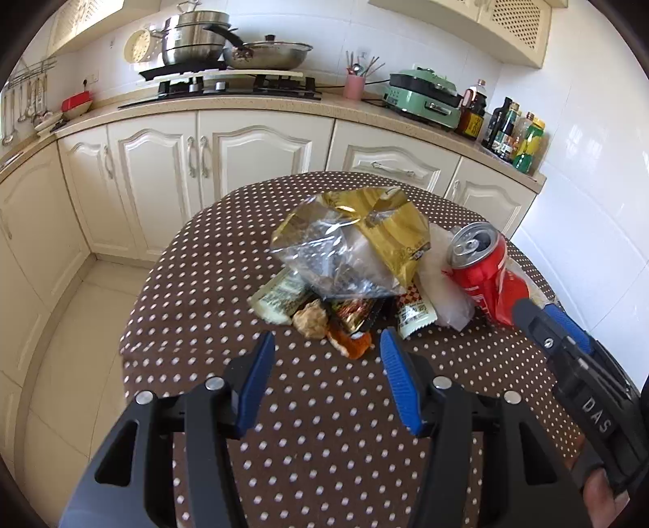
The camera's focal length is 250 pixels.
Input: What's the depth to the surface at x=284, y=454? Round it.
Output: 12 centimetres
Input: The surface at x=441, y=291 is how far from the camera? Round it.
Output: 19 centimetres
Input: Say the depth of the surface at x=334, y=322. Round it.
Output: 18 centimetres
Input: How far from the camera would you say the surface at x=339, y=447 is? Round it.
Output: 12 centimetres
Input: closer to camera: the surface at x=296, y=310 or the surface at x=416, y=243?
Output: the surface at x=416, y=243
